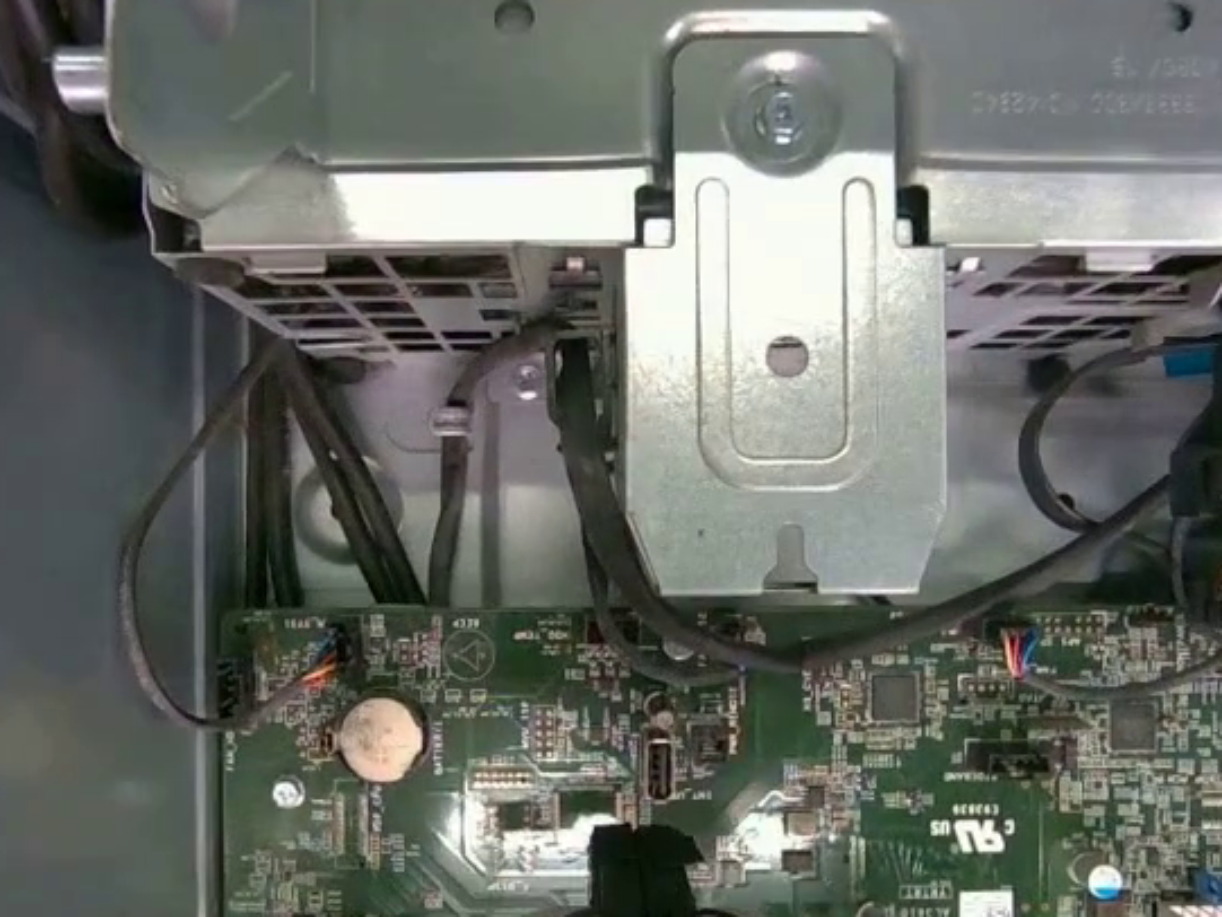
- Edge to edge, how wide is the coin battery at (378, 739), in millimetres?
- 20 millimetres
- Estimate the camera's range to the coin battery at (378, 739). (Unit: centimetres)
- 20.9 centimetres
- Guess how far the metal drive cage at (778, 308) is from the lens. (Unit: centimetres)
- 13.4 centimetres
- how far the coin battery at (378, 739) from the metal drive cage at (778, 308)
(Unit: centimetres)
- 13.6 centimetres
